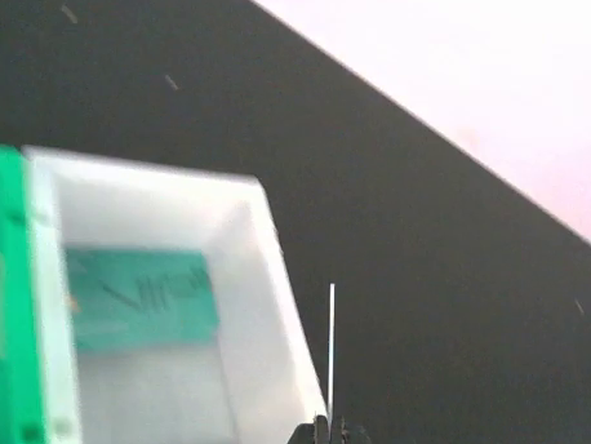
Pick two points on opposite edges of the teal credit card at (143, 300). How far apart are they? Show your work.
Physical size ~ 5.6 cm
Edge pixels: (139, 251), (147, 346)
Size in the image = sqrt((147 - 139)**2 + (346 - 251)**2) = 95 px
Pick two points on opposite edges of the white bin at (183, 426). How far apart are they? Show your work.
Physical size ~ 11.7 cm
Edge pixels: (47, 365), (308, 353)
Size in the image = sqrt((308 - 47)**2 + (365 - 353)**2) = 261 px
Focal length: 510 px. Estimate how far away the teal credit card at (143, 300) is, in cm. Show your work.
Distance from the camera = focal length * physical size / size in the image = 510 * 5.6 / 95 = 30.1 cm
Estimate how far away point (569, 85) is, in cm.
56.6
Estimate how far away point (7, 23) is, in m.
0.350
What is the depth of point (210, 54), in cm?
45.6
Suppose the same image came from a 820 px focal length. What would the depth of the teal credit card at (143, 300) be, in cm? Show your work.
Distance from the camera = focal length * physical size / size in the image = 820 * 5.6 / 95 = 48.3 cm
